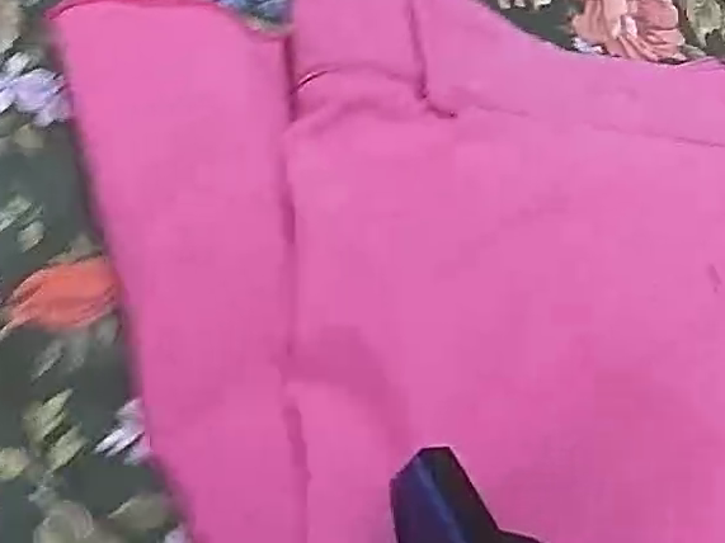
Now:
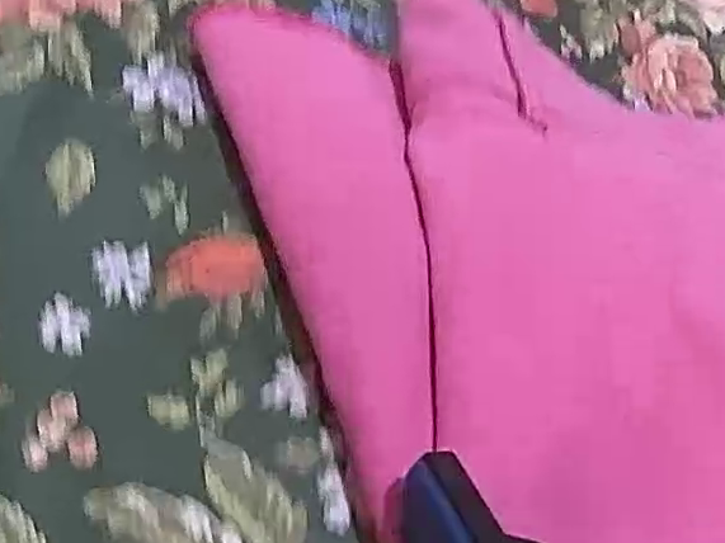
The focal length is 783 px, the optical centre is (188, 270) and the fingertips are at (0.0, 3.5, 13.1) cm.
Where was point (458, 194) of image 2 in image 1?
[334, 184]
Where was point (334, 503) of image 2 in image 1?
out of view
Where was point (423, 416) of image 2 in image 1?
[284, 455]
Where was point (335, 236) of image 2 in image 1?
[194, 246]
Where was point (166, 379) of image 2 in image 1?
[4, 427]
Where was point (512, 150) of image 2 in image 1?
[404, 126]
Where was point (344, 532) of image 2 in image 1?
out of view
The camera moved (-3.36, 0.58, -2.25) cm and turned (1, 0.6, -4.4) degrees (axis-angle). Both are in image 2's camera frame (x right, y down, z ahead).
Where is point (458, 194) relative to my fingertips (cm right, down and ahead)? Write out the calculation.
Match in image 1: (334, 184)
Lens distortion: too large to triangulate
Depth ≈ 17.2 cm
Right of the camera ≈ 6.2 cm
Down from the camera ≈ -1.7 cm
From the fingertips = (right, down, depth) - fingertips = (6.2, -1.7, 17.2) - (0.0, 3.5, 13.1) = (6.2, -5.2, 4.1) cm
Between the fingers? no
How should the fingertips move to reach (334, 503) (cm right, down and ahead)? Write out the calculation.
Match in image 1: out of view, so can't triangulate
Depth ≈ 14.1 cm
Right of the camera ≈ 2.7 cm
Down from the camera ≈ 4.4 cm
From the fingertips = (right, down, depth) - fingertips = (2.7, 4.4, 14.1) - (0.0, 3.5, 13.1) = (2.7, 0.9, 1.0) cm
Between the fingers? maybe
